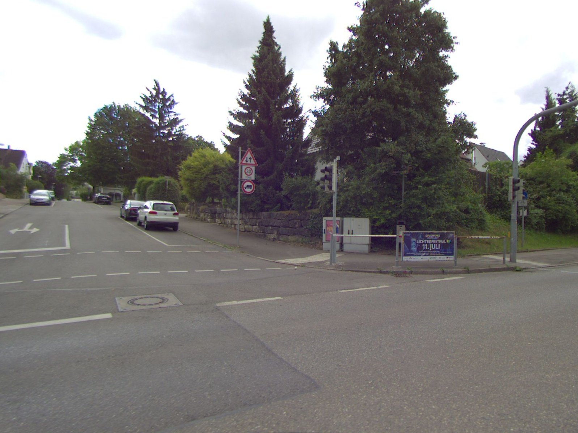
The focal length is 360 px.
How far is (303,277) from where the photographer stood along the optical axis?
8844mm

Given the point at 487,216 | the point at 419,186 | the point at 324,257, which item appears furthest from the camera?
the point at 487,216

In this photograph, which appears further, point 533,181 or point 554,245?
point 533,181

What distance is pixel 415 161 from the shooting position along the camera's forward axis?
584 inches

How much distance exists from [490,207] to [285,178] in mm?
13730

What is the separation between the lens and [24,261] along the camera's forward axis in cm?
961

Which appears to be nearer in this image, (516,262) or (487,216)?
(516,262)

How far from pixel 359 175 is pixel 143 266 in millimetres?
9569

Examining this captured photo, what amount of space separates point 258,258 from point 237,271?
9.42 ft

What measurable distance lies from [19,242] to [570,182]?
2945cm

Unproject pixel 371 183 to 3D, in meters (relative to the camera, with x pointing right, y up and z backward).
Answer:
(3.40, 1.31, -14.65)

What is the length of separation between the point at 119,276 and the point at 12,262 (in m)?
3.74

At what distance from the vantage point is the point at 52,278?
7.71 m

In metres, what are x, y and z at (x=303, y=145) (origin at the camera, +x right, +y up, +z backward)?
(0.92, 4.38, -22.86)

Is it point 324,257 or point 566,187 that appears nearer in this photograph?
point 324,257

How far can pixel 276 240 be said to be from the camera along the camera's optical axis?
55.6 feet

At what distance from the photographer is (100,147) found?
221ft

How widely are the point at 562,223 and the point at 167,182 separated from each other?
36.6m

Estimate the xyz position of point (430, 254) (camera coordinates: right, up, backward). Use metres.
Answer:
(4.53, -1.16, -11.32)

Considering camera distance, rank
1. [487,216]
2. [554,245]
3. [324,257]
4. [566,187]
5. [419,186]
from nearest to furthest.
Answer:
[324,257]
[419,186]
[554,245]
[487,216]
[566,187]

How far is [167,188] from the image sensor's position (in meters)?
40.5

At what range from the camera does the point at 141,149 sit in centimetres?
5938

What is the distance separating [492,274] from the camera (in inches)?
394
